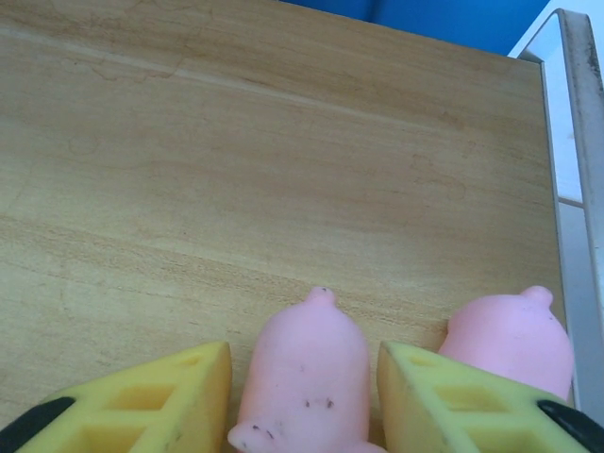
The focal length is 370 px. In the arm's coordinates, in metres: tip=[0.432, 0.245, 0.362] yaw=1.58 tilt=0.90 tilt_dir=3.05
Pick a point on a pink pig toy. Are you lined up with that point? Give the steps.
Pink pig toy: pixel (511, 337)
Where the gripper would land if lowered vertically: (305, 359)
Gap right in the image ≈ 0.049 m
Gap up in the image ≈ 0.005 m
Image right, in the arm's axes = (cos(yaw), sin(yaw)) = (cos(1.58), sin(1.58)) = (-0.009, 1.000)
Image up, in the arm's axes = (-sin(yaw), cos(yaw)) = (-1.000, -0.009)
Move = gap right · image right + gap up · image up = 0.049 · (-0.009, 1.000) + 0.005 · (-1.000, -0.009) = (-0.005, 0.049) m
New position = tip + move = (0.432, 0.245) + (-0.005, 0.049) = (0.427, 0.294) m
Length of the move = √((-0.005)² + 0.049²) = 0.049 m
Lined up (within 0.02 m)? 0.049 ≥ 0.02, so no
